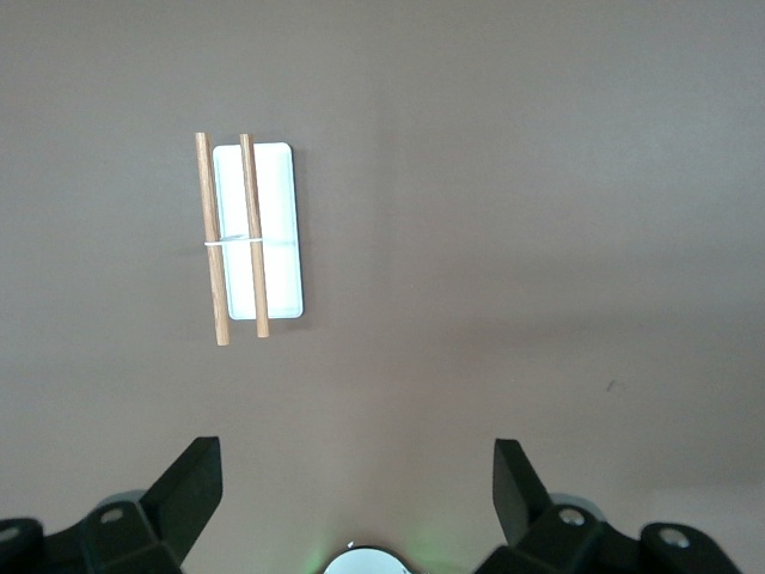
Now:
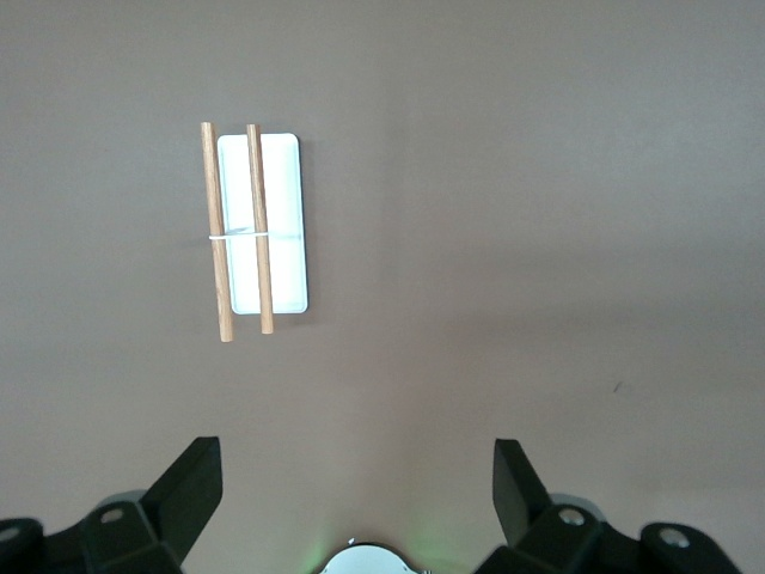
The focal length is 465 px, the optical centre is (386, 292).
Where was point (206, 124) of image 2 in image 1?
[200, 135]
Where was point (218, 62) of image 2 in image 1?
[212, 75]
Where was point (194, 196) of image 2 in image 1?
[190, 205]
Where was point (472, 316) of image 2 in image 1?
[465, 317]
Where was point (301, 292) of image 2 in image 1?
[296, 297]
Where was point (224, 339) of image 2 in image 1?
[220, 342]
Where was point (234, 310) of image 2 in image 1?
[231, 315]
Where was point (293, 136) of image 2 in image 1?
[286, 146]
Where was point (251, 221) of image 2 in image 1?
[246, 228]
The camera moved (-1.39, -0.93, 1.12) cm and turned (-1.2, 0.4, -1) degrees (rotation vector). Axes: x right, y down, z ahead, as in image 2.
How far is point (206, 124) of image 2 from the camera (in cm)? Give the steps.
Match in image 1: (200, 135)
Lens distortion: small
Without the rotation = (200, 135) rotated by (1.2, -0.4, 1) degrees = (198, 120)
Parallax in x = 198 − 206 = -8 px, too small to triangulate
Depth ≈ 48.1 cm
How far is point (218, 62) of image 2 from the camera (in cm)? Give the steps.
Match in image 1: (212, 75)
Lens distortion: small
Without the rotation = (212, 75) rotated by (1.2, -0.4, 1) degrees = (210, 59)
Parallax in x = 210 − 218 = -8 px, too small to triangulate
Depth ≈ 59.8 cm
